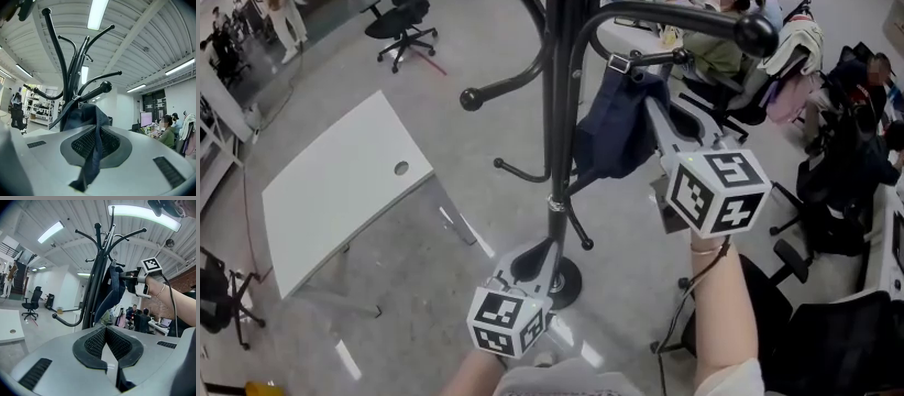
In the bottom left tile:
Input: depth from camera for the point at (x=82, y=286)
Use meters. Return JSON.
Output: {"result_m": 4.65}
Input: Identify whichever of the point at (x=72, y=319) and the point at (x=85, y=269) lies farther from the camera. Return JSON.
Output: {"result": "point at (x=85, y=269)"}
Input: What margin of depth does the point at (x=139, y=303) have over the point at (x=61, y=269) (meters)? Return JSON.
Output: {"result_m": 0.61}
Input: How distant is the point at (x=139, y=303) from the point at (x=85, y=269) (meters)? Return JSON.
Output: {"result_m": 4.58}
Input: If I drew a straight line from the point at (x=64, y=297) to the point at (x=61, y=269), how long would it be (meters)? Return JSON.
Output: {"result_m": 1.72}
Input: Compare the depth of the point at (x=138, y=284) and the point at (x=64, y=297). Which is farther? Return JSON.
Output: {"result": "point at (x=64, y=297)"}
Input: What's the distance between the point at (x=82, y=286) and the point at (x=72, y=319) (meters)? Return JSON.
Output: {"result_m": 2.81}
